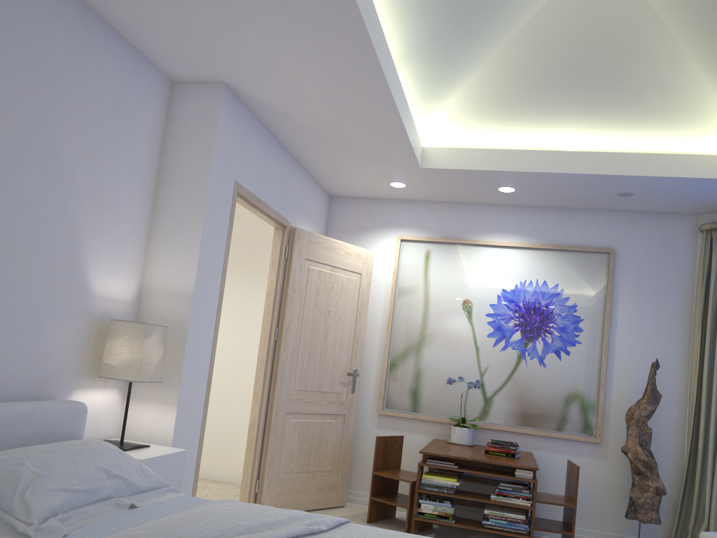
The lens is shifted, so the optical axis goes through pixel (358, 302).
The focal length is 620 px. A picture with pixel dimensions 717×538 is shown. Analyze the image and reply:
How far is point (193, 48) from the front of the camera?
2.95 metres

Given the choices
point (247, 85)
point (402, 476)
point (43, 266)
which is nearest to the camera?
point (43, 266)

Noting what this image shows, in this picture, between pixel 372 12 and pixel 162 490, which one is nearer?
pixel 162 490

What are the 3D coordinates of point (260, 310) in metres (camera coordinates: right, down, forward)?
(-0.84, 0.07, 5.32)

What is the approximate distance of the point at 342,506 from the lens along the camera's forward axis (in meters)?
4.83

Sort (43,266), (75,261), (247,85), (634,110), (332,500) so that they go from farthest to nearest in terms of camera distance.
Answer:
(332,500)
(634,110)
(247,85)
(75,261)
(43,266)

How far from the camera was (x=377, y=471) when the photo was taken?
14.6ft

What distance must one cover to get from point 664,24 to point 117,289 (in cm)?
327

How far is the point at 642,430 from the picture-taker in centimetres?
434

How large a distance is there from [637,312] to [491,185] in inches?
57.4

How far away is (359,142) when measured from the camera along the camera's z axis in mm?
3941

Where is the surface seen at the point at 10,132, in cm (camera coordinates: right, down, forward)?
(-131, -64, 233)

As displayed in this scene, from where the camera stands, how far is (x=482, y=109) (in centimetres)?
411

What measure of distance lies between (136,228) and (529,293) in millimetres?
2996

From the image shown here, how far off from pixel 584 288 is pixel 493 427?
1268 millimetres

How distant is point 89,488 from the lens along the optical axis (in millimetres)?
2103

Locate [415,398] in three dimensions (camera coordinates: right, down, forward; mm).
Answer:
(454, 762, 4929)

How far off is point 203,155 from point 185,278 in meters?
0.65

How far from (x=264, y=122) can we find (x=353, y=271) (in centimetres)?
146

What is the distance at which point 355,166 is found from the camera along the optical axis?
4.43 m

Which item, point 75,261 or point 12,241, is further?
point 75,261

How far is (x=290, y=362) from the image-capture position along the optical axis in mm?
4384

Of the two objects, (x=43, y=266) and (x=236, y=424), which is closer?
(x=43, y=266)
